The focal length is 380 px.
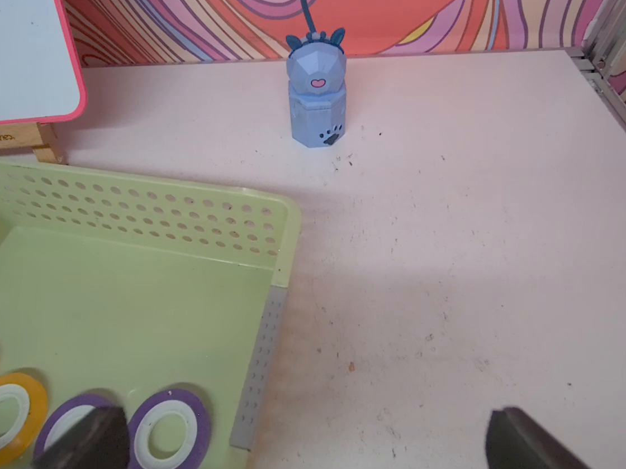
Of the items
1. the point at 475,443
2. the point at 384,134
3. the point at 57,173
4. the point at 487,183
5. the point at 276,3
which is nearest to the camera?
the point at 475,443

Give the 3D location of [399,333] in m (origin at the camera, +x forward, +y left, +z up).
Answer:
(0.300, -0.068, -0.072)

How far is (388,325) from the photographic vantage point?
0.994 ft

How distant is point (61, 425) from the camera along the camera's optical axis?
26.0 cm

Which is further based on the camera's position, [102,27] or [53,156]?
[102,27]

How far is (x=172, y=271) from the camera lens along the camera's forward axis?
32.9cm

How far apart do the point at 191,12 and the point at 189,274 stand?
1.200ft

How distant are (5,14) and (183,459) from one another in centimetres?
38.3

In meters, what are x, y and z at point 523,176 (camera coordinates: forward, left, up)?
(0.392, -0.222, 0.058)

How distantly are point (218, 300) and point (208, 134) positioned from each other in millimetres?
201

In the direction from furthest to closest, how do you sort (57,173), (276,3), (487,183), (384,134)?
(276,3)
(384,134)
(487,183)
(57,173)

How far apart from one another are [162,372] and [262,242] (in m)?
0.12

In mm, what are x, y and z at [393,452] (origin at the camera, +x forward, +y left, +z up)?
(255, -53, -135)

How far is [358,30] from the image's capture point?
520mm

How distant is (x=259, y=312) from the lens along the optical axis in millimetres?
308

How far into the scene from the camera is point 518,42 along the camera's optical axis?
0.54 meters

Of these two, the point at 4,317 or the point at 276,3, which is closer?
the point at 4,317

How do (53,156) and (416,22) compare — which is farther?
(416,22)

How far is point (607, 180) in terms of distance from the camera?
1.270 feet

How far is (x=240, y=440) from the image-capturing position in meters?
0.18

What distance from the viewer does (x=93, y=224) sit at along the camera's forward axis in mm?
327

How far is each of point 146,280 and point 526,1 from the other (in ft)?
1.88

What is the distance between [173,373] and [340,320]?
13.1 centimetres
